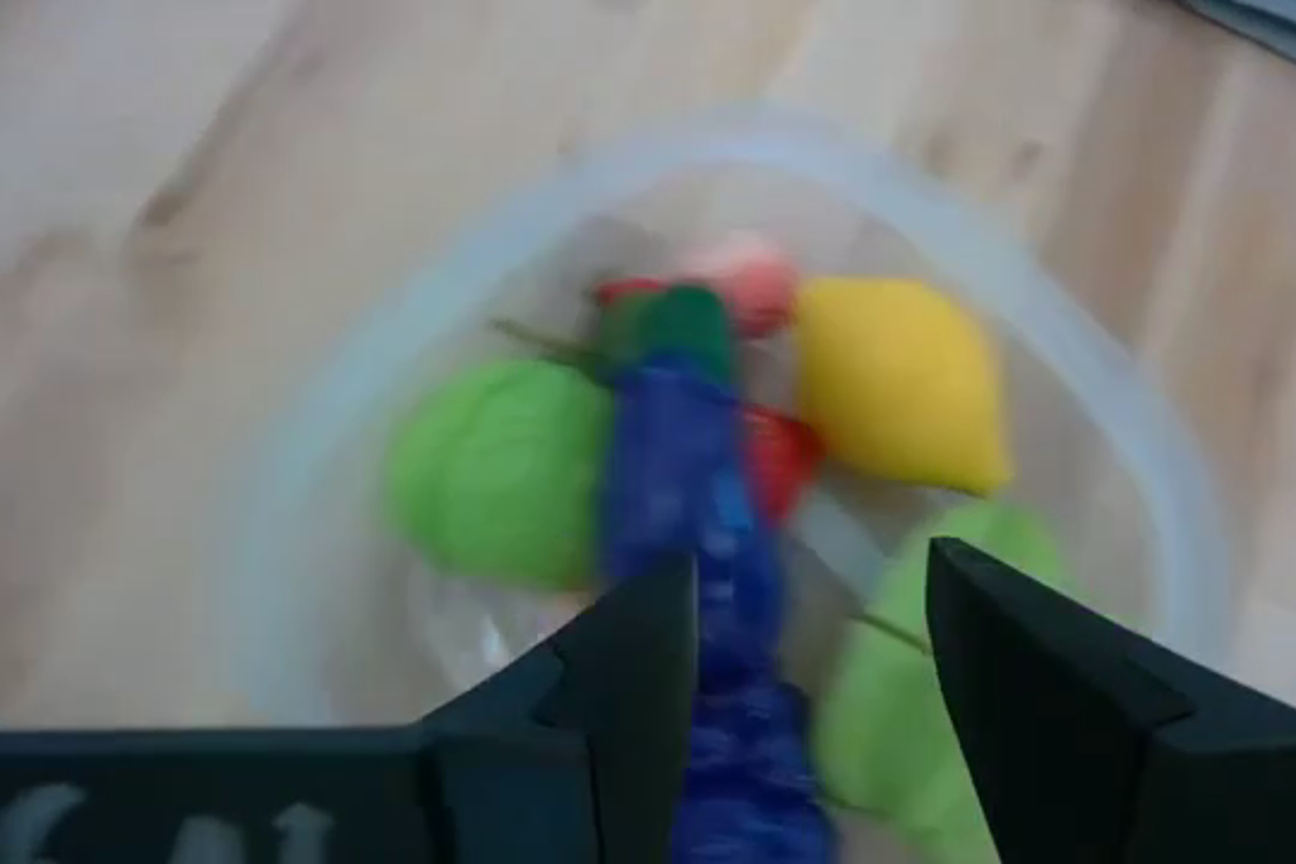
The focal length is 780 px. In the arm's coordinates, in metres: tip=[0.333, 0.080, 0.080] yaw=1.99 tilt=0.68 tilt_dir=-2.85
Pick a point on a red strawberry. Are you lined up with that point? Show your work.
Red strawberry: at (786, 452)
Going straight down, the gripper lands at: (771, 606)
Gap right in the image ≈ 0.005 m
Gap up in the image ≈ 0.034 m
Image right, in the arm's axes = (cos(yaw), sin(yaw)) = (cos(1.99), sin(1.99)) = (-0.407, 0.913)
Image up, in the arm's axes = (-sin(yaw), cos(yaw)) = (-0.913, -0.407)
Move = gap right * image right + gap up * image up = 0.005 * (-0.407, 0.913) + 0.034 * (-0.913, -0.407) = (-0.033, -0.009) m
New position = tip + move = (0.333, 0.080) + (-0.033, -0.009) = (0.300, 0.071) m
Distance to move = sqrt((-0.033)^2 + (-0.009)^2) = 0.034 m
Lined up (within 0.02 m)? 0.034 >= 0.02, so no
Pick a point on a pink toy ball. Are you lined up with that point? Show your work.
Pink toy ball: at (742, 265)
Going straight down, the gripper lands at: (771, 606)
Gap right in the image ≈ -0.004 m
Gap up in the image ≈ 0.077 m
Image right, in the arm's axes = (cos(yaw), sin(yaw)) = (cos(1.99), sin(1.99)) = (-0.407, 0.913)
Image up, in the arm's axes = (-sin(yaw), cos(yaw)) = (-0.913, -0.407)
Move = gap right * image right + gap up * image up = -0.004 * (-0.407, 0.913) + 0.077 * (-0.913, -0.407) = (-0.069, -0.035) m
New position = tip + move = (0.333, 0.080) + (-0.069, -0.035) = (0.264, 0.045) m
Distance to move = sqrt((-0.069)^2 + (-0.035)^2) = 0.077 m
Lined up (within 0.02 m)? 0.077 >= 0.02, so no
